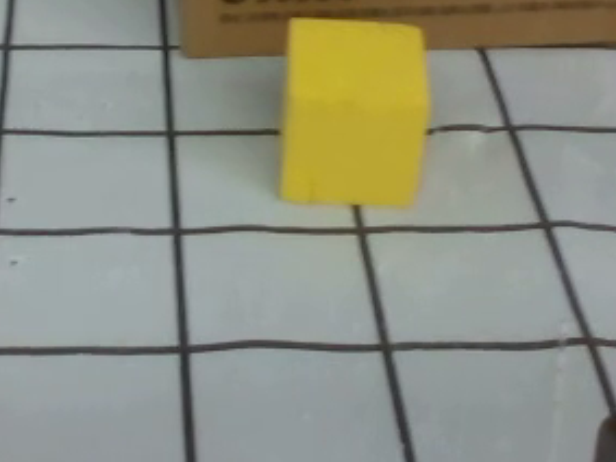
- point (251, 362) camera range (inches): 12.4
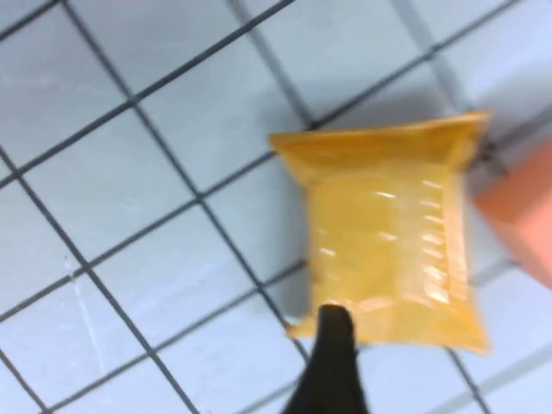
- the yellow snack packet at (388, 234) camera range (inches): 6.6
